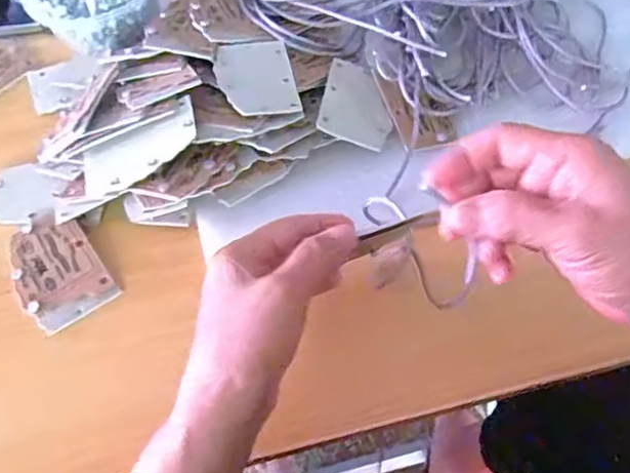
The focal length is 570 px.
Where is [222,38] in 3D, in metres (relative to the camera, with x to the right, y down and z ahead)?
(-0.071, -0.155, 0.457)

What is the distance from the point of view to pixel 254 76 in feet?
1.418

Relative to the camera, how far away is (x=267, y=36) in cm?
46.4

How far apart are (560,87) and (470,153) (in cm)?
22.9

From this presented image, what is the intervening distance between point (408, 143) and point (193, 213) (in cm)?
16.4

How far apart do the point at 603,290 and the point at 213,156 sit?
0.869 ft

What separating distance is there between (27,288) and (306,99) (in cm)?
23.2

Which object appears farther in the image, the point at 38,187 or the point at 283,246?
the point at 38,187

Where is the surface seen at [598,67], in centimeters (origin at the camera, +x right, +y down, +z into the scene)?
(23.6, -14.1, 45.7)

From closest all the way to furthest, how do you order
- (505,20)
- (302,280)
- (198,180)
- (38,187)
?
(302,280) < (198,180) < (38,187) < (505,20)

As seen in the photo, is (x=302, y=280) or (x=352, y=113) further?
(x=352, y=113)

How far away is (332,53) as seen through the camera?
0.472 meters

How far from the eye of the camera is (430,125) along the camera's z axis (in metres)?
0.435

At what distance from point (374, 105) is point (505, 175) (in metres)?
0.189

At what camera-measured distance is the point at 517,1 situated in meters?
0.478

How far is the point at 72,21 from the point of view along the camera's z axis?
0.485 metres

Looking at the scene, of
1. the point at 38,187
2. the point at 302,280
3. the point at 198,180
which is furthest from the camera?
the point at 38,187

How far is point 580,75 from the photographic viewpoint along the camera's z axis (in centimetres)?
45.0

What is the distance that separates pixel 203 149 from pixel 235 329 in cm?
17.0

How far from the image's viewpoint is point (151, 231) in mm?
408

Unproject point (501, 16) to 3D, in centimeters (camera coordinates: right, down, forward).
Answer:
(16.1, -19.0, 48.2)

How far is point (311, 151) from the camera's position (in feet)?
1.371
